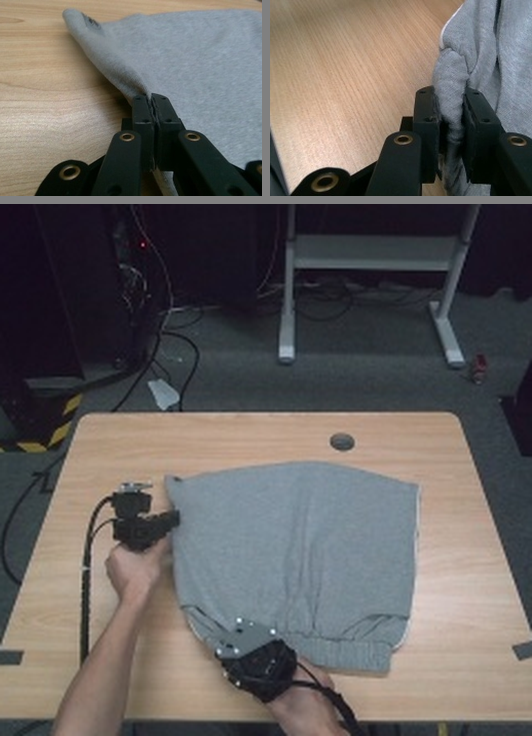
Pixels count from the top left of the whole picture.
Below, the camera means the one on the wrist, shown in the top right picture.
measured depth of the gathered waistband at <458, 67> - 11 centimetres
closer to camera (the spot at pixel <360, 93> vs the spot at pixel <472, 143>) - the spot at pixel <472, 143>
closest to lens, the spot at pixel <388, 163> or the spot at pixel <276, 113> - the spot at pixel <388, 163>
